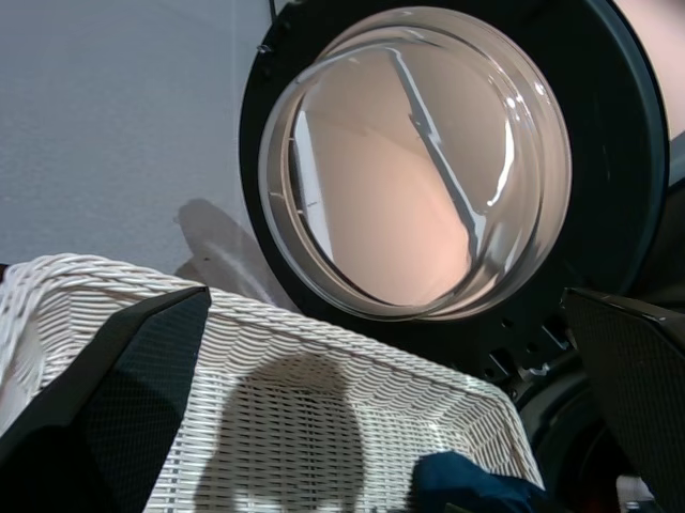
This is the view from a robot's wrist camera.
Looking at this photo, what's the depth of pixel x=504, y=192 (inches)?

13

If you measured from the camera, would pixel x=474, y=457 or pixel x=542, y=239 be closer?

pixel x=542, y=239

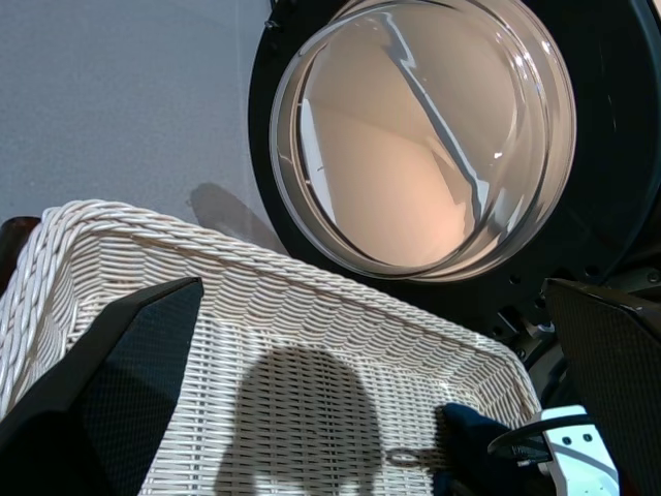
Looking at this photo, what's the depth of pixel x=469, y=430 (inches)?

14

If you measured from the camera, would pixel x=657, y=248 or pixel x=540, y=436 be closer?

pixel x=540, y=436

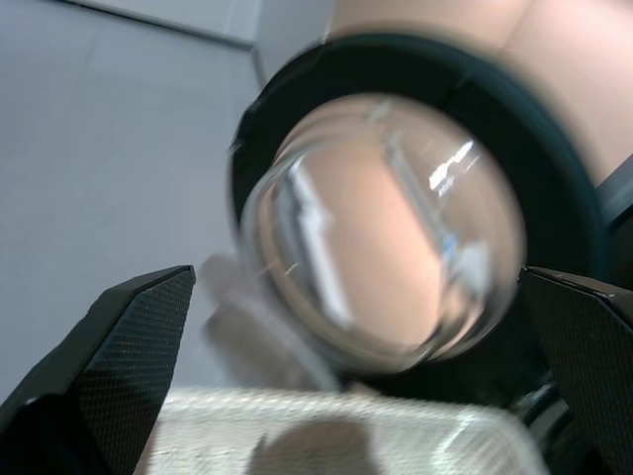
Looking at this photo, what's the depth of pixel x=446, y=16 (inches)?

21

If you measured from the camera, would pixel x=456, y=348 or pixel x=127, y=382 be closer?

pixel x=127, y=382

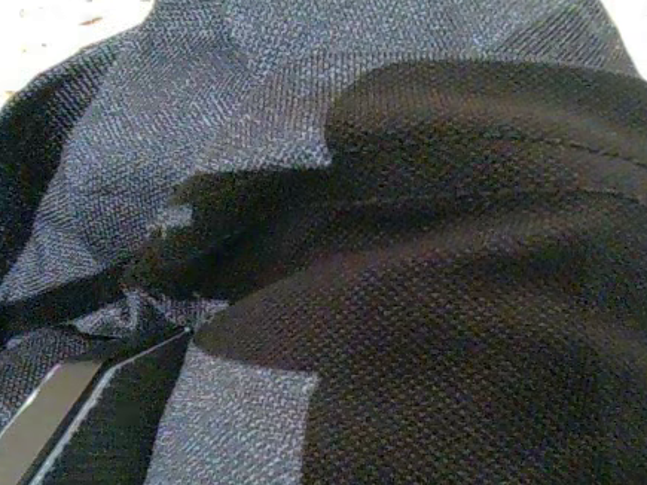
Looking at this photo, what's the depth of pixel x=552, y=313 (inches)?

3

